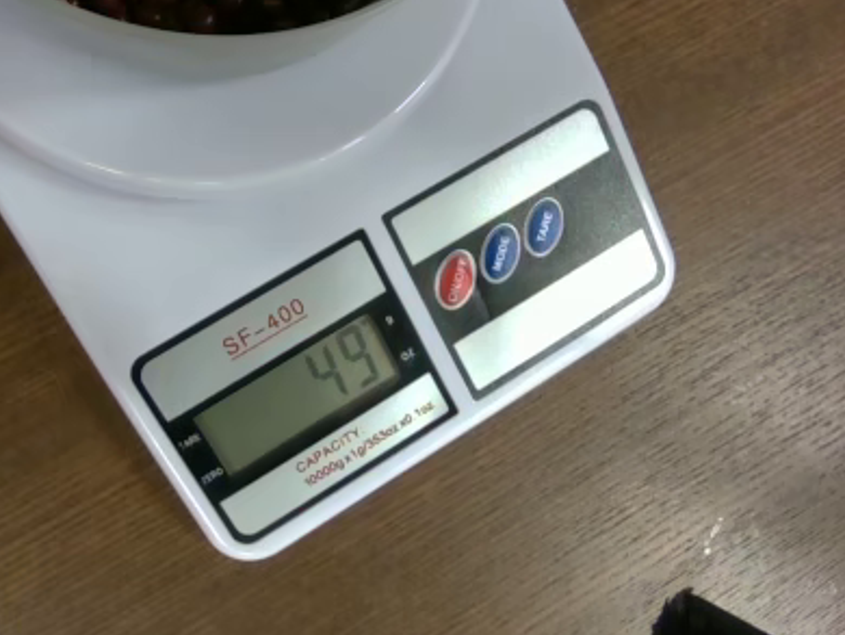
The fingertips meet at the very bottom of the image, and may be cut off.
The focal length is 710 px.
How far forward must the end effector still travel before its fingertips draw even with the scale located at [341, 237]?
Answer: roughly 0.103 m
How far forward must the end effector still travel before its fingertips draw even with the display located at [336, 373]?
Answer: roughly 0.093 m
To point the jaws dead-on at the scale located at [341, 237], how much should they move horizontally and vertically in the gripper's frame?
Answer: right: 0.002 m, up: 0.026 m
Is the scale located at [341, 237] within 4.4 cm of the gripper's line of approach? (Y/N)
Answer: Y
